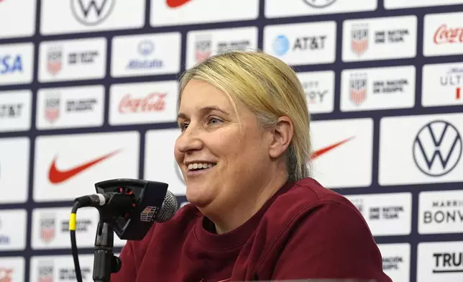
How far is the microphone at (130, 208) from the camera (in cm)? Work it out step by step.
Opposite edges: (72, 207), (178, 203)
True size across the view ~ 13.7 cm
Size in the image = sqrt((178 - 72)**2 + (207 - 203)**2) = 106 px
Focal length ~ 2880 px
Depth = focal length * true size / size in the image = 2880 * 13.7 / 106 = 372.2 cm
